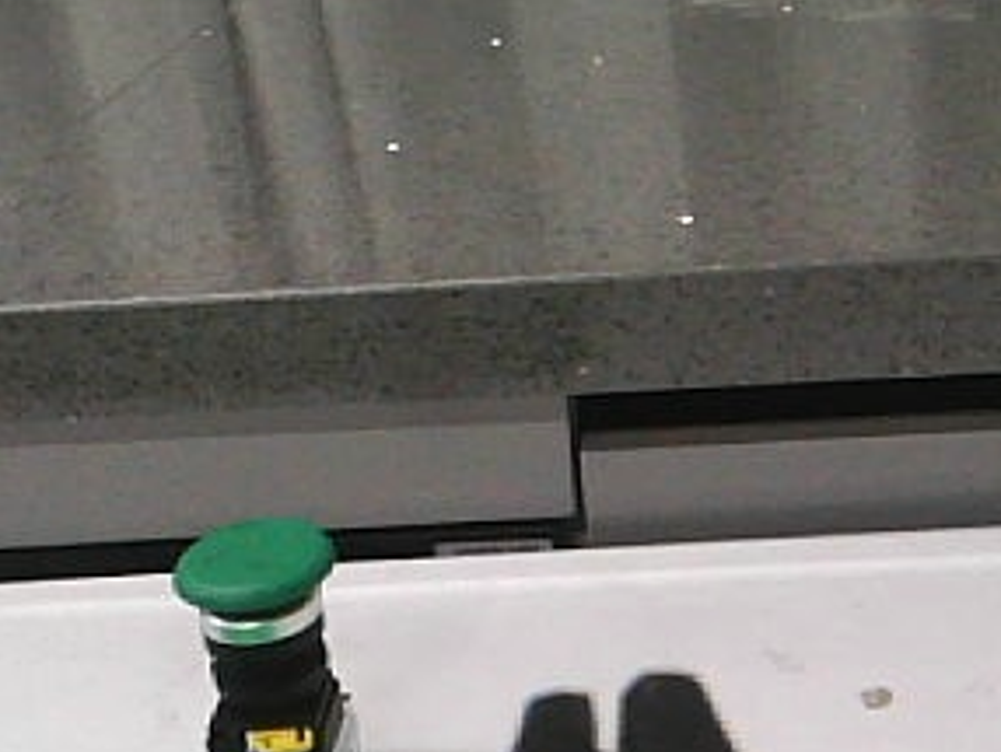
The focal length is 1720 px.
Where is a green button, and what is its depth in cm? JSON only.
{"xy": [253, 568], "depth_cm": 41.1}
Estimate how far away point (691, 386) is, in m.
0.531
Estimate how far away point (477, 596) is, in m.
0.539
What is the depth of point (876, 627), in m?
0.507
